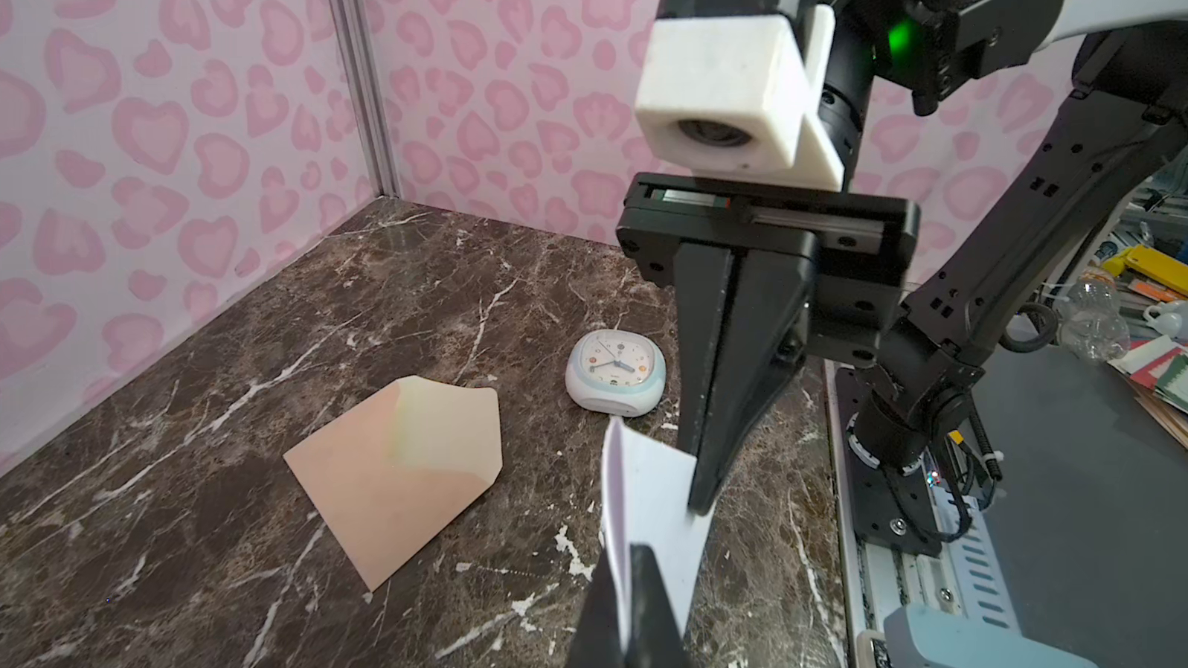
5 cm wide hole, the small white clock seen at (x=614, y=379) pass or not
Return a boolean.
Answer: False
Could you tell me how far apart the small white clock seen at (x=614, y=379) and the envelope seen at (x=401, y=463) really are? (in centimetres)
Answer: 20.8
